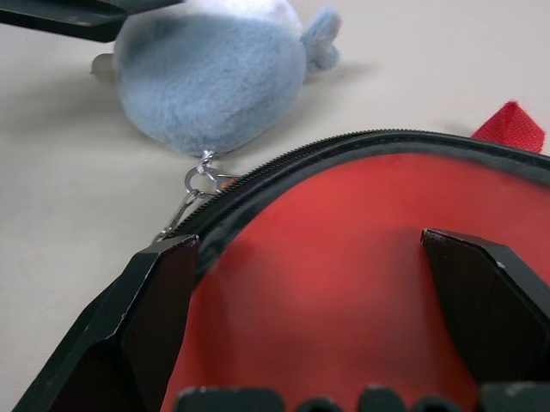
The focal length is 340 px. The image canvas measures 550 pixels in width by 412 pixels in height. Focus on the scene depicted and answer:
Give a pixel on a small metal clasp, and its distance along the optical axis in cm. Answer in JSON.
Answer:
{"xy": [200, 182], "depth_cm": 15.0}

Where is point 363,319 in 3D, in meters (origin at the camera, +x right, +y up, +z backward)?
(0.026, -0.031, -0.093)

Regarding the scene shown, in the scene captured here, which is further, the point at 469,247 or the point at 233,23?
the point at 233,23

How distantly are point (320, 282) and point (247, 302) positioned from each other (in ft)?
0.07

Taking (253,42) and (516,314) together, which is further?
(253,42)

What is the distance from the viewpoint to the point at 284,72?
0.14 m

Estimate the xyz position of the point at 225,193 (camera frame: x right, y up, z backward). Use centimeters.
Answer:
(-1.5, 0.4, -11.4)

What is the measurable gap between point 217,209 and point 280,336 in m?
0.04

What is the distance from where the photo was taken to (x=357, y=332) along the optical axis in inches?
3.61

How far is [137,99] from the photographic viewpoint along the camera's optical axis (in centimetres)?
14.4

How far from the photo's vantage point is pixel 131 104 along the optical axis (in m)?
0.15

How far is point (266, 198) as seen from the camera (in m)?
0.11

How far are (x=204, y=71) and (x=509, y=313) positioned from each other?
12.6 centimetres

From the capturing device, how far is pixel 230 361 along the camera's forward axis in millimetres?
88

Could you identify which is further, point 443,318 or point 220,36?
point 220,36

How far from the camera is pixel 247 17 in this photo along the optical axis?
0.14 meters

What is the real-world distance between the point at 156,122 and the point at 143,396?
0.362ft

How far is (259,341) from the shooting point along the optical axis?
0.296 ft
